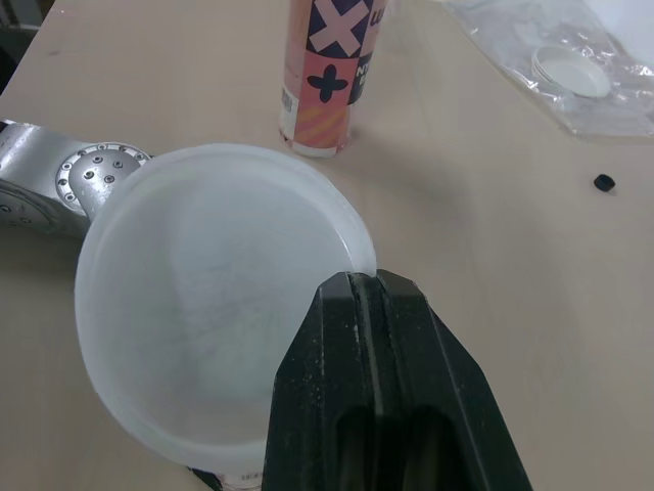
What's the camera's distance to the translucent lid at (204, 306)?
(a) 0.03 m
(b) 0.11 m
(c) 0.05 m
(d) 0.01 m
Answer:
b
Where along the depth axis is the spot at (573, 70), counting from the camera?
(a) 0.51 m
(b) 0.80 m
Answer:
a
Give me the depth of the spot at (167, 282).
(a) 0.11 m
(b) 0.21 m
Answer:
a
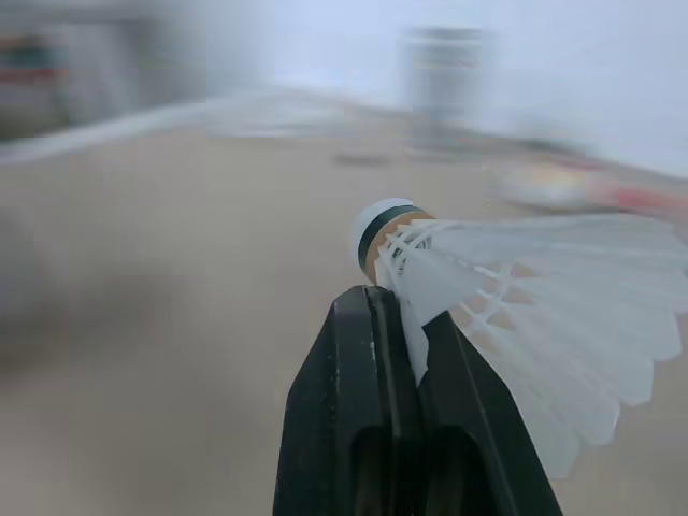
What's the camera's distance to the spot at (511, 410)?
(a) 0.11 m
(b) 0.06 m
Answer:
b
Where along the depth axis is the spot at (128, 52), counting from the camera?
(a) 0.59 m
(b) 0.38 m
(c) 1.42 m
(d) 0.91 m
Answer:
d
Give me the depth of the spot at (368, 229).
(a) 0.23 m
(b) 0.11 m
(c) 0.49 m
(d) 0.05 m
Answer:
b
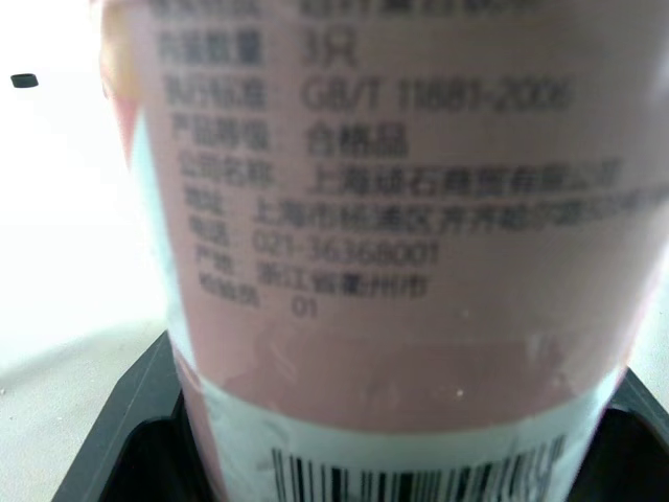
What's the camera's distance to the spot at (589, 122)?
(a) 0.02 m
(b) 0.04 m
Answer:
b
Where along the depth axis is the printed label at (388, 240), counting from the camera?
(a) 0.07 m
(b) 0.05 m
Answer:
b
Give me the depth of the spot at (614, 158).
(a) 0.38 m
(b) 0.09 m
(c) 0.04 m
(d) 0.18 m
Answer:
c
